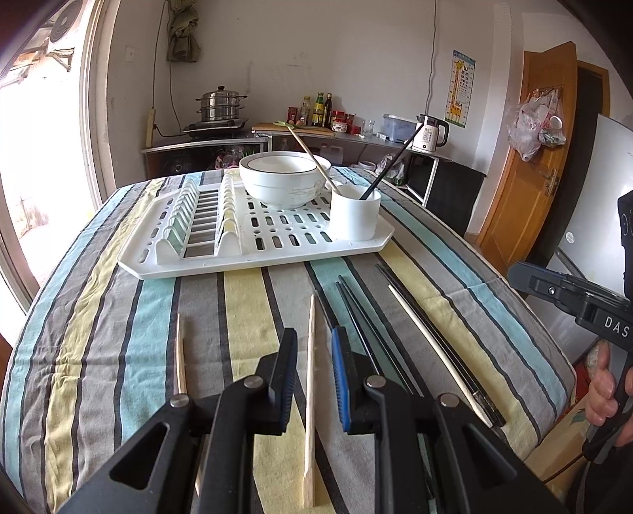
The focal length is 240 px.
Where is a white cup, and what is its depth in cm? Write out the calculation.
Location: (352, 216)
Edges: (330, 210), (378, 215)
Size in pixels = √((378 − 330)² + (215 − 210)²) = 48 px
Physical size ≈ 6.4 cm
Depth = focal length × physical size ÷ size in pixels = 240 × 6.4 ÷ 48 = 32.0 cm
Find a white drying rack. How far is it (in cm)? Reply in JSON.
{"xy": [205, 229], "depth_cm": 32.8}
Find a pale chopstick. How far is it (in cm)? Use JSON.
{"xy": [308, 459], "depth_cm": 12.7}
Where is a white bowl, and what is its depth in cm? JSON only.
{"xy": [282, 179], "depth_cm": 32.9}
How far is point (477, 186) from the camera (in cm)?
160.4
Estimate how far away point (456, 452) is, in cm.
4.2
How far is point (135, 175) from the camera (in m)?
0.985
